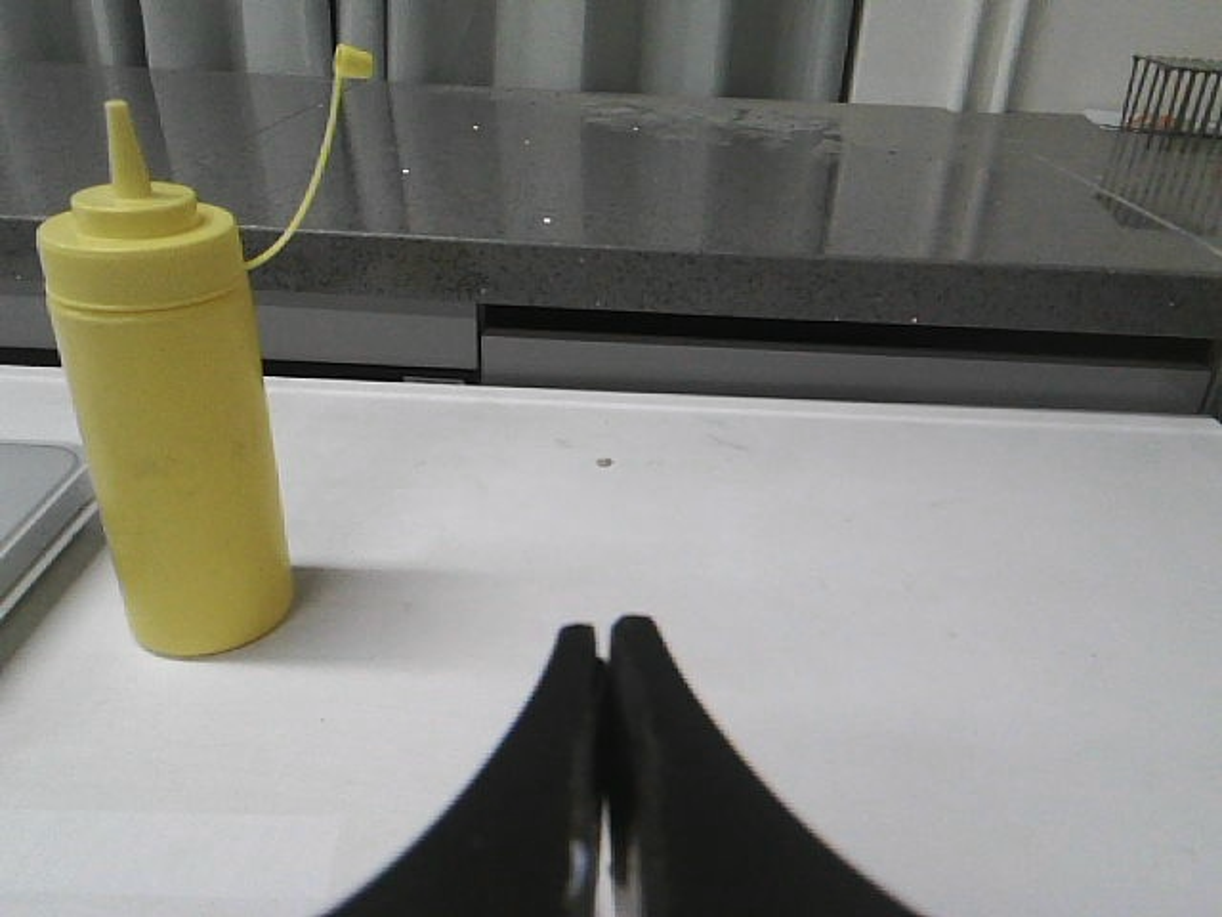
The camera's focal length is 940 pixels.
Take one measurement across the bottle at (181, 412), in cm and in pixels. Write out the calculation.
Real span ≈ 18.6 cm
Endpoints: (138, 141), (220, 651)
Apparent span = √((220 − 138)² + (651 − 141)²) = 517 px
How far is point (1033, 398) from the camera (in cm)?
60.0
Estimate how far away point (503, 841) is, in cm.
7.0
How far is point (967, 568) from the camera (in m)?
0.439
